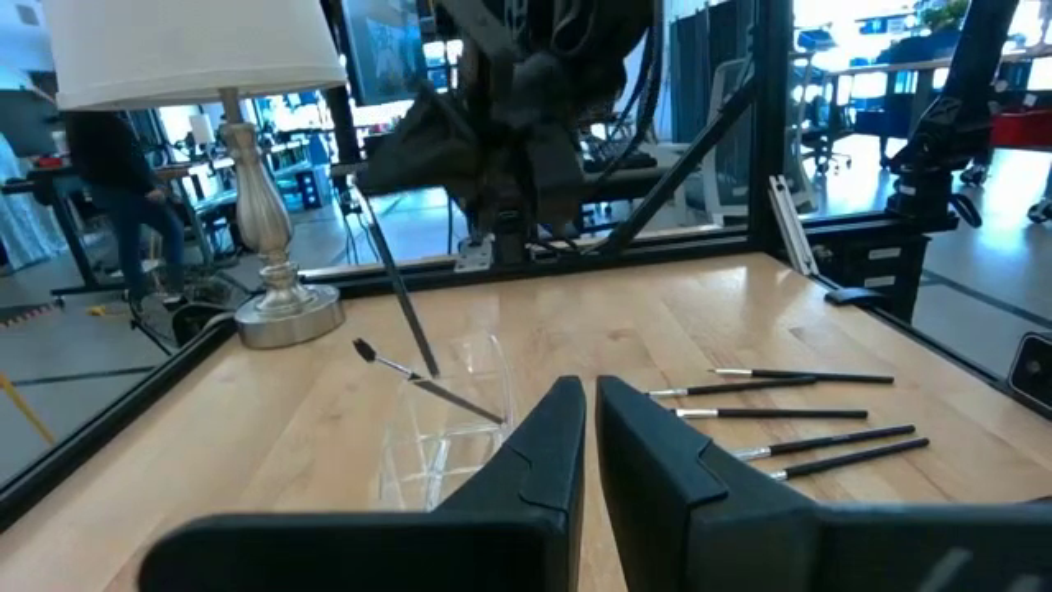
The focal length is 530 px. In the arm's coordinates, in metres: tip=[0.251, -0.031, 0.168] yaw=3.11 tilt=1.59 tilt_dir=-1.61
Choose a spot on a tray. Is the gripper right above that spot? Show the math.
Tray: pixel (439, 443)
Going straight down, the gripper lands: below the image
Gap right in the image ≈ -0.099 m
Gap up in the image ≈ 0.261 m
Image right, in the arm's axes = (cos(yaw), sin(yaw)) = (cos(3.11), sin(3.11)) = (-1.000, 0.032)
Image up, in the arm's axes = (-sin(yaw), cos(yaw)) = (-0.032, -1.000)
Move = gap right × image right + gap up × image up = -0.099 × (-1.000, 0.032) + 0.261 × (-0.032, -1.000) = (0.091, -0.264) m
Goal = tip + move = (0.251, -0.031) + (0.091, -0.264) = (0.342, -0.295) m
Distance to move = √(0.091² + (-0.264)²) = 0.279 m
Lined up (within 0.02 m)? 0.279 ≥ 0.02, so no
